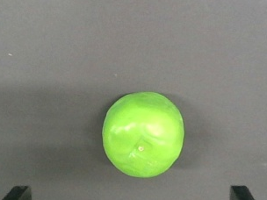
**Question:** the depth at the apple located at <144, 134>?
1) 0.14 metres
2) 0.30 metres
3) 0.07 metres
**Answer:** 2)

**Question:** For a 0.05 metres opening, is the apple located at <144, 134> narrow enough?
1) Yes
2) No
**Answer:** 2)

